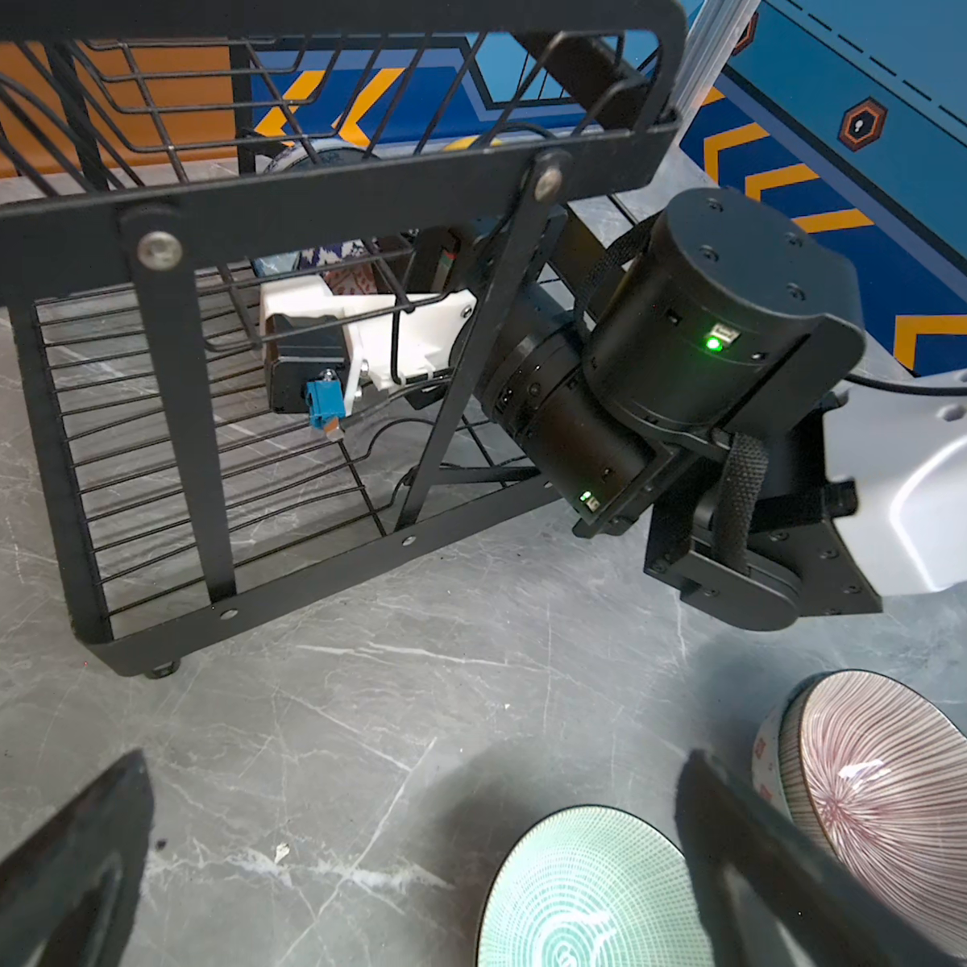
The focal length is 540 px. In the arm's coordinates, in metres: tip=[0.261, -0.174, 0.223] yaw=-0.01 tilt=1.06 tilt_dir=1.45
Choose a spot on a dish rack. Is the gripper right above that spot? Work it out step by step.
Dish rack: at (123, 219)
Going straight down, the gripper lands at: (324, 833)
Gap right in the image ≈ -0.062 m
Gap up in the image ≈ 0.081 m
Image right, in the arm's axes = (cos(yaw), sin(yaw)) = (cos(-0.01), sin(-0.01)) = (1.000, -0.010)
Image up, in the arm's axes = (-sin(yaw), cos(yaw)) = (0.010, 1.000)
Move = gap right × image right + gap up × image up = -0.062 × (1.000, -0.010) + 0.081 × (0.010, 1.000) = (-0.061, 0.082) m
Goal = tip + move = (0.261, -0.174) + (-0.061, 0.082) = (0.200, -0.092) m
Distance to move = √((-0.061)² + 0.082²) = 0.102 m
Lined up (within 0.02 m)? 0.102 ≥ 0.02, so no
